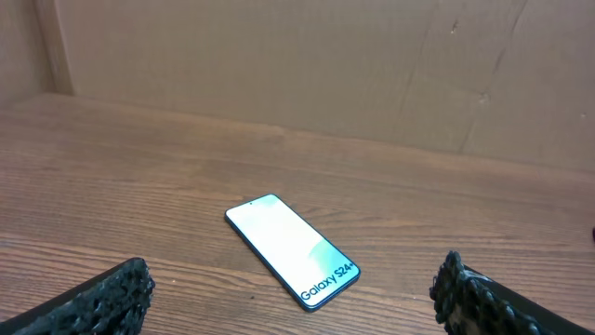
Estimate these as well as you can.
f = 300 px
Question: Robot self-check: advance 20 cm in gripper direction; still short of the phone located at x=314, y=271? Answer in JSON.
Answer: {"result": false}

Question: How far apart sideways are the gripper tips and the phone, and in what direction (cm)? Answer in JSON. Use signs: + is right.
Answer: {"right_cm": 1.7}

